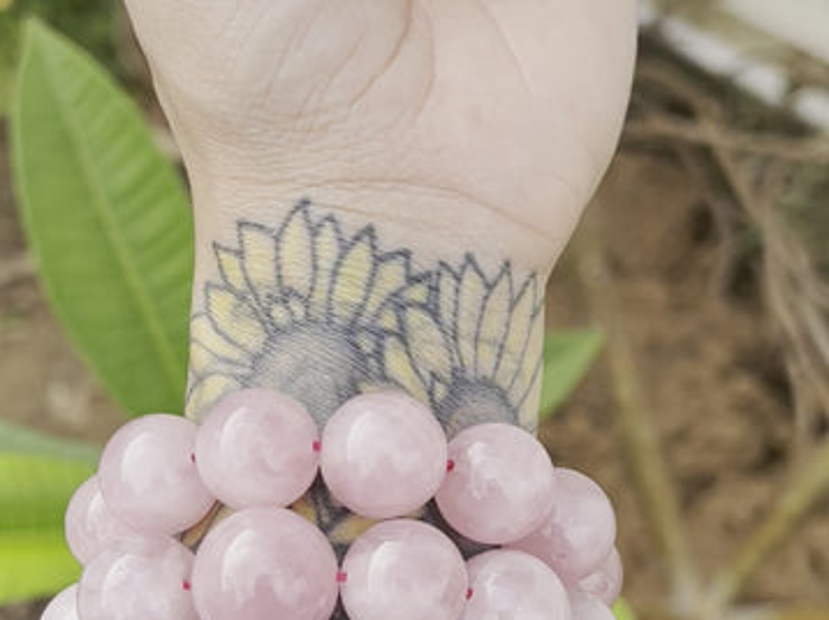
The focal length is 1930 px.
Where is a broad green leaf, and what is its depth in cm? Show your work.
Pixel: (103, 220)
Edges: (38, 21), (163, 410)
Size in the image = sqrt((163 - 38)**2 + (410 - 21)**2) = 409 px
Real size ~ 8.9 cm
Distance from the camera = focal length * real size / size in the image = 1930 * 8.9 / 409 = 42.0 cm
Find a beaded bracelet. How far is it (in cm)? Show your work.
Pixel: (306, 579)
Edges: (70, 547), (617, 574)
Size in the image = sqrt((617 - 70)**2 + (574 - 547)**2) = 548 px
Real size ~ 7.9 cm
Distance from the camera = focal length * real size / size in the image = 1930 * 7.9 / 548 = 27.8 cm
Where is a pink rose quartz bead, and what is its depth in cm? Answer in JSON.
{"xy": [265, 581], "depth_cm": 26.5}
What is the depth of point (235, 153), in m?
0.308
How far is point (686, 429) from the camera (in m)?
0.574
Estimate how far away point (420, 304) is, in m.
0.306
